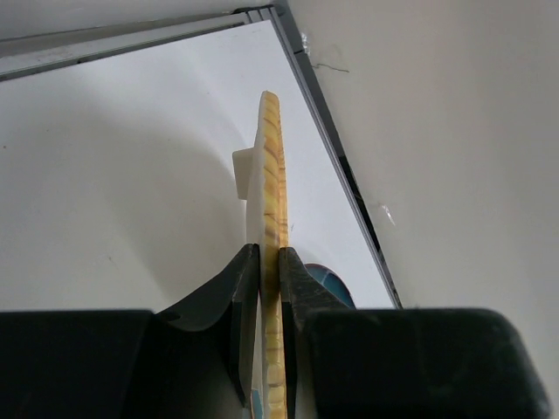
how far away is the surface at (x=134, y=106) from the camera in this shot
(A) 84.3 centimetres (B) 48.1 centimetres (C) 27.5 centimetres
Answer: (C) 27.5 centimetres
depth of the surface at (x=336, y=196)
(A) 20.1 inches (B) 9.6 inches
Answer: (A) 20.1 inches
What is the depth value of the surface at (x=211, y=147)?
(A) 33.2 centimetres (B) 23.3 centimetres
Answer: (A) 33.2 centimetres
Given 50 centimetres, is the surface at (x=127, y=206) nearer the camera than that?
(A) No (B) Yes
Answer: (B) Yes
